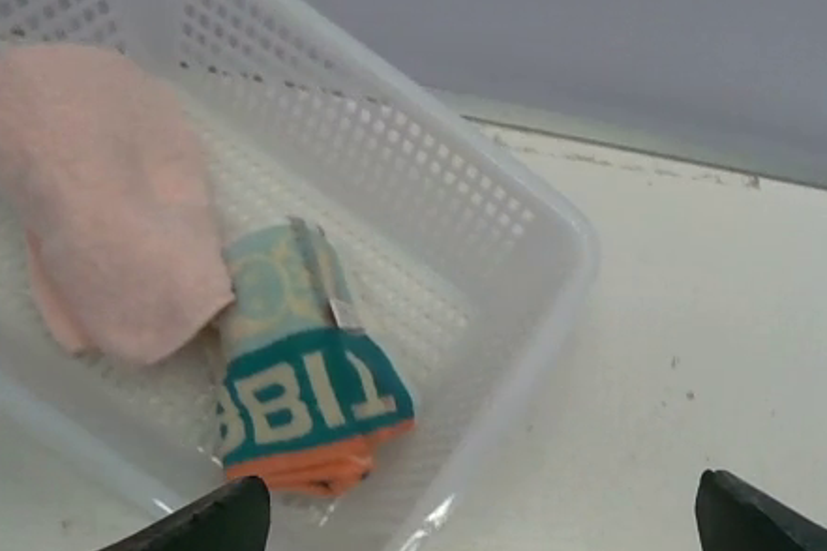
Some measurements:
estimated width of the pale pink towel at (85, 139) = 4 inches
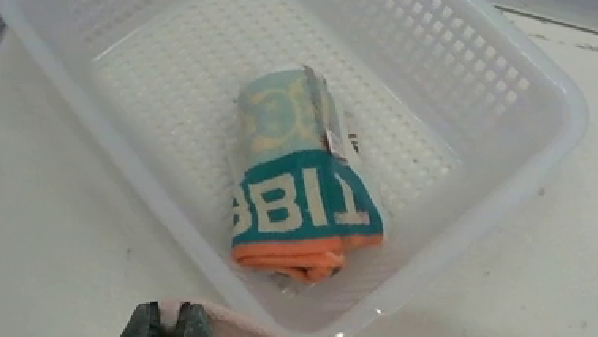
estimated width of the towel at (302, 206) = 3 inches
